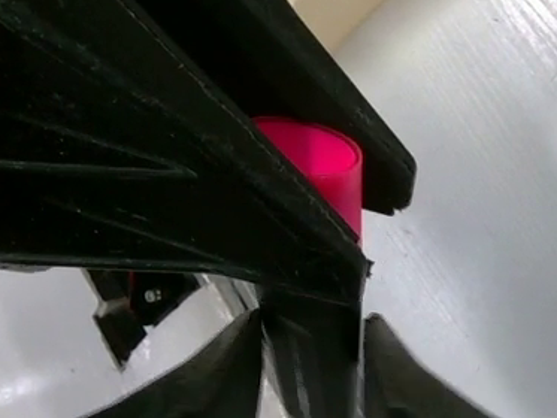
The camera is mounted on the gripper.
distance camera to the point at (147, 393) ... 93 millimetres.
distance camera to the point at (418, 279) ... 360 millimetres.
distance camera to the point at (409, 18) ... 358 millimetres.
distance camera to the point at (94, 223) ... 113 millimetres.
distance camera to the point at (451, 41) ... 343 millimetres.
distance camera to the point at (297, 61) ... 103 millimetres.
